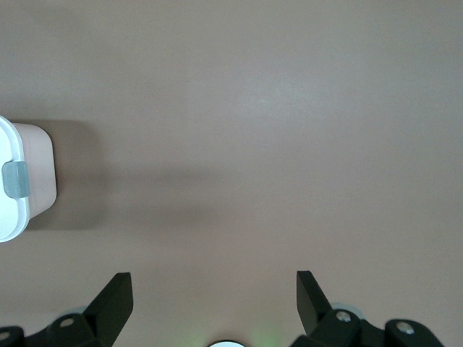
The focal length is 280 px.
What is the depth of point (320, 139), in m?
0.62
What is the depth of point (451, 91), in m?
0.60
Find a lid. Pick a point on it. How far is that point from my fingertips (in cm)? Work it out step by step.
Where the fingertips would meet: pixel (214, 276), depth: about 16.4 cm
Lid: pixel (13, 166), depth: about 47.3 cm
Forward = object depth - fingertip depth = 47.3 - 16.4 = 30.9 cm
Right of the fingertips: about -36.4 cm
Down from the fingertips: about -7.3 cm
Straight-line distance = sqrt(forward^2 + right^2 + down^2) = sqrt(30.9^2 + (-36.4)^2 + (-7.3)^2) = 48.3 cm
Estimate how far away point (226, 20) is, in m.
0.58
